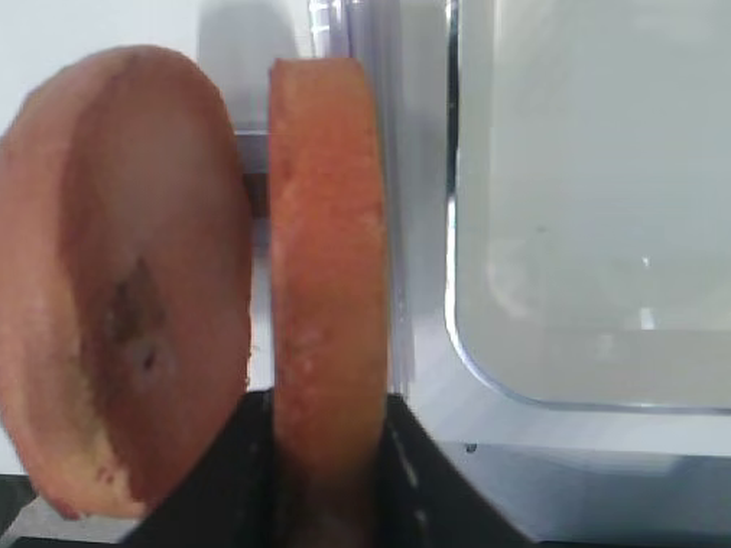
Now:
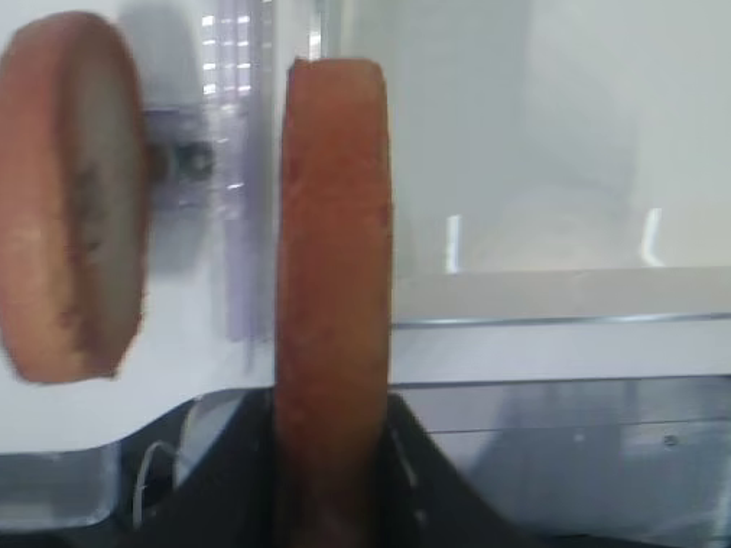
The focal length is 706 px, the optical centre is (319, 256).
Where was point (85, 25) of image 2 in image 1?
[119, 75]
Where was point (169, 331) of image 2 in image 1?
hidden
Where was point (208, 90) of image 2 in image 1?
hidden
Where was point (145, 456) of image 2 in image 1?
hidden
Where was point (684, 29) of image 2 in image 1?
out of view
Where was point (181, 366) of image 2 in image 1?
hidden
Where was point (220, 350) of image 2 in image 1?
hidden
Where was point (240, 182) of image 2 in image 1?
hidden
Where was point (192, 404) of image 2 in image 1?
hidden
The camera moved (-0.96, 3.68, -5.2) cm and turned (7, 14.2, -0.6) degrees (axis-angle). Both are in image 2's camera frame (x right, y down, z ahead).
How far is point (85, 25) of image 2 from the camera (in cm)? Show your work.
In image 1: (119, 75)
Lens distortion: small
Without the rotation = (119, 75) rotated by (-7, -14.2, 0.6) degrees = (-79, 147)
Parallax in x = -79 - 85 = -164 px
Pixels from centre = -79 - 319 = -398 px
Depth = (focal length * move right - pixels from centre * move ahead) / parallax = (706 * (-0.96) - (-398) * (-5.2)) / (-164) = (-677.76 - 2069.6) / (-164) = -2747.36 / (-164) = 16.8 cm
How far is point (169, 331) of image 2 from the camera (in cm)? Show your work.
In image 1: hidden, so can't triangulate
Depth: about 26.4 cm
